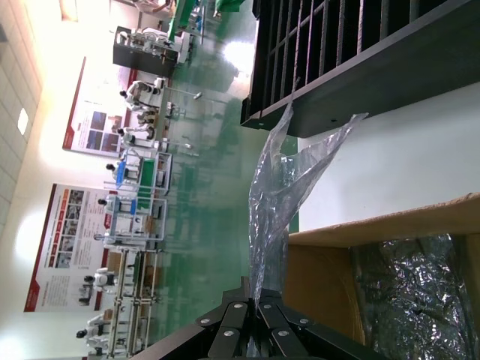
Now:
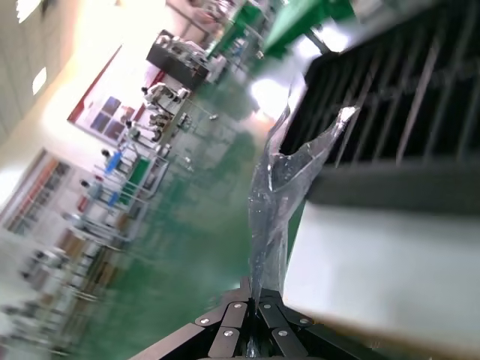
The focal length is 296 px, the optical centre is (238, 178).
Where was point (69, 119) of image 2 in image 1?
[64, 147]
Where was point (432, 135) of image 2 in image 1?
[384, 13]
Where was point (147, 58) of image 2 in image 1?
[114, 62]
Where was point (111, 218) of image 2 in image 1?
[138, 225]
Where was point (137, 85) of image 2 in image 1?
[115, 92]
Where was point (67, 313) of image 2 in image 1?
[131, 321]
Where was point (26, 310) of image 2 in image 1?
[95, 329]
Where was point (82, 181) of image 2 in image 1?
[98, 201]
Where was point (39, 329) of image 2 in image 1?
[112, 342]
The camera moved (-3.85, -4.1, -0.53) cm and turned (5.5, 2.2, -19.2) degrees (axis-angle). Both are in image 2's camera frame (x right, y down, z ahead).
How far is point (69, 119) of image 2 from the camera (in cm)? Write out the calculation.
Same point in image 1: (64, 147)
Lens distortion: small
Without the rotation = (64, 147) rotated by (-5.5, -2.2, 19.2) degrees = (67, 117)
Shift in x = 67 - 69 = -2 px, too small to triangulate
Estimated depth: about 708.7 cm
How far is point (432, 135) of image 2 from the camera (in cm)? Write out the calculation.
Same point in image 1: (384, 13)
Lens distortion: small
Without the rotation = (384, 13) rotated by (-5.5, -2.2, 19.2) degrees = (404, 102)
Shift in y = 102 - 135 = -33 px
Pixels from centre = 102 - 178 = -76 px
Depth = (focal length * move down - pixels from centre * move ahead) / shift = (296 * (-4.1) - (-76) * (-0.53)) / (-33) = (-1213.6 - 40.28) / (-33) = -1253.88 / (-33) = 38.0 cm
